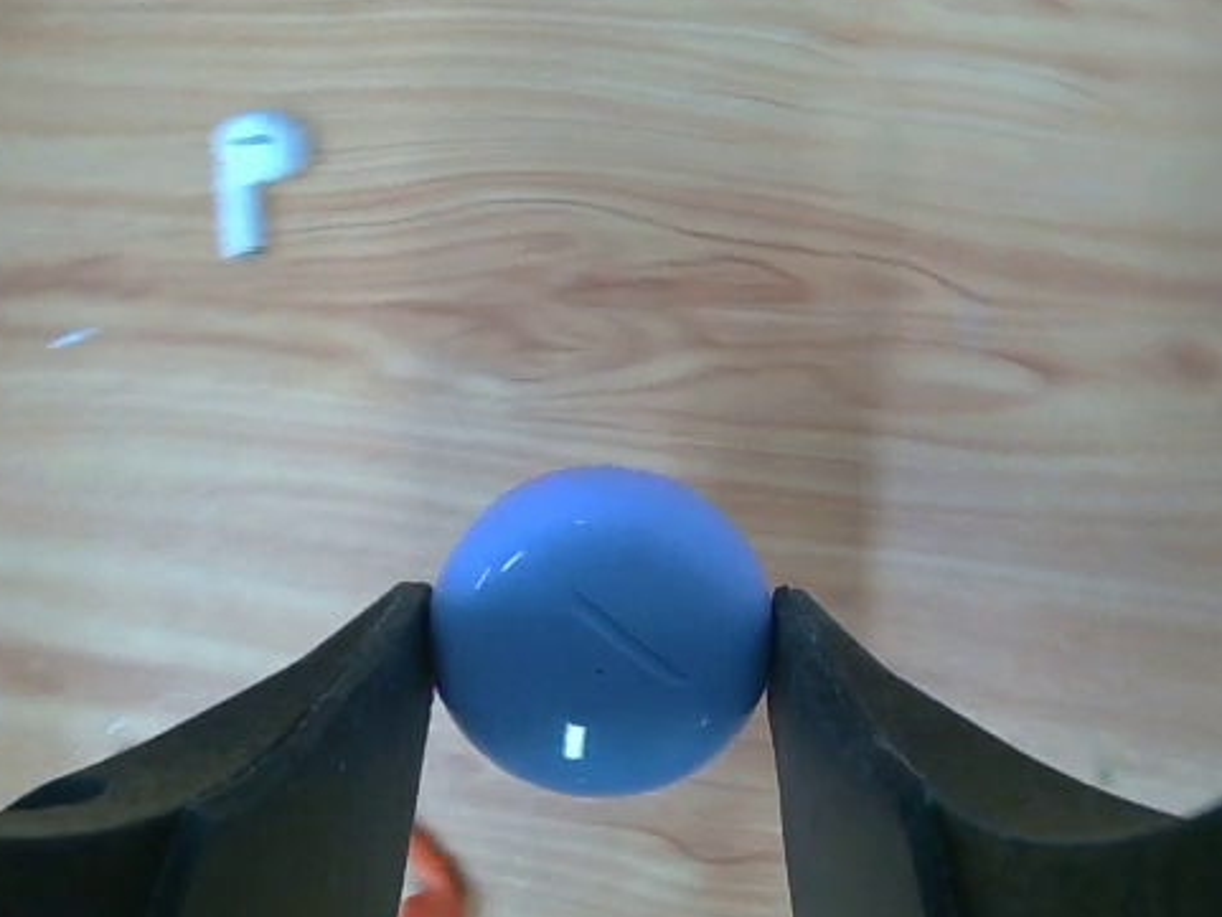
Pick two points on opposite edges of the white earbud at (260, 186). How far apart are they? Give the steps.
Actual span ≈ 3.1 cm
Opposite edges: (260, 113), (260, 250)
Span in the image = 250 - 113 = 137 px
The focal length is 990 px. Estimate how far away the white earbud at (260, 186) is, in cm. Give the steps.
Distance from the camera = focal length * actual span / span in the image = 990 * 3.1 / 137 = 22.4 cm
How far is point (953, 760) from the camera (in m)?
0.084
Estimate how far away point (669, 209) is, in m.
0.218
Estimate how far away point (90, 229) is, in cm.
24.3
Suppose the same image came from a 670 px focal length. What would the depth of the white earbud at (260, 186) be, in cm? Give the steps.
Distance from the camera = focal length * actual span / span in the image = 670 * 3.1 / 137 = 15.2 cm
